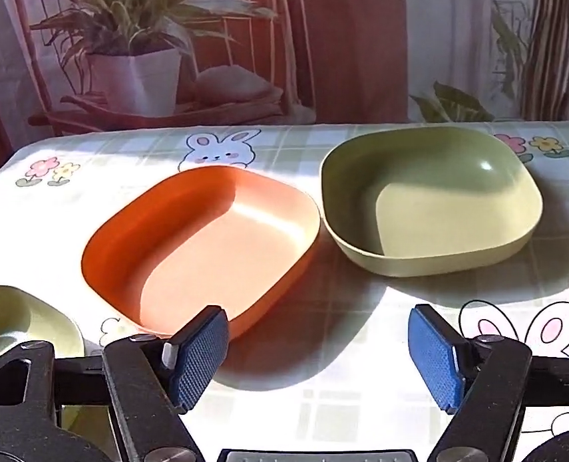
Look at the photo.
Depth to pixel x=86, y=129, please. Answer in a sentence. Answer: It's 0.695 m away.
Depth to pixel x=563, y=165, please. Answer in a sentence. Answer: It's 0.375 m away.
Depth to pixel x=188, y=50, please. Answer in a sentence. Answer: It's 0.550 m away.
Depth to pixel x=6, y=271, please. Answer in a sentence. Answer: It's 0.375 m away.
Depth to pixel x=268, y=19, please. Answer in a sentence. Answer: It's 0.515 m away.
